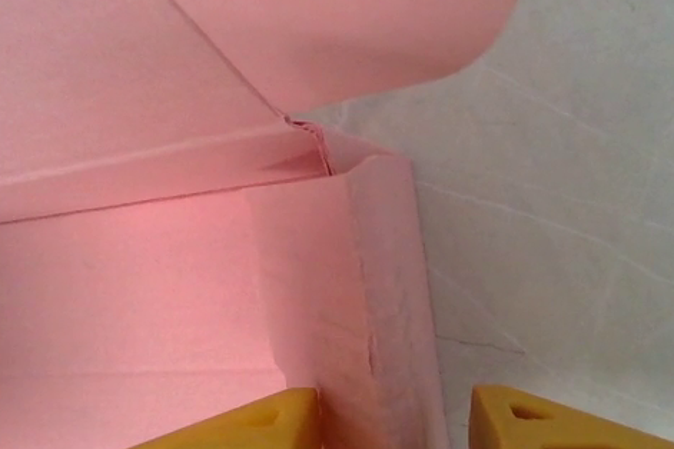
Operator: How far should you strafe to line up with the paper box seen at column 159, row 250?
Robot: I'd say 5.5cm left.
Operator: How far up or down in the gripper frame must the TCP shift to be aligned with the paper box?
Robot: Roughly 0.5cm up.
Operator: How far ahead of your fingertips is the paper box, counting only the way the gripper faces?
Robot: 4.6cm.
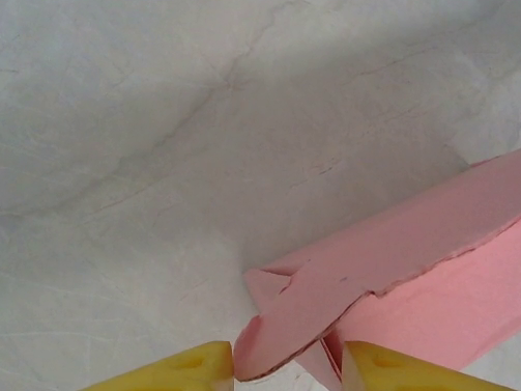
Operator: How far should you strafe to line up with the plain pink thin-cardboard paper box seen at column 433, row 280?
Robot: I'd say 4.2cm right.
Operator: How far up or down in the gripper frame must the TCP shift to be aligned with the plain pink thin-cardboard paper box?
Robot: Roughly 0.4cm up.
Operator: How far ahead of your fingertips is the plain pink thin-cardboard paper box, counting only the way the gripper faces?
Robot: 2.6cm.
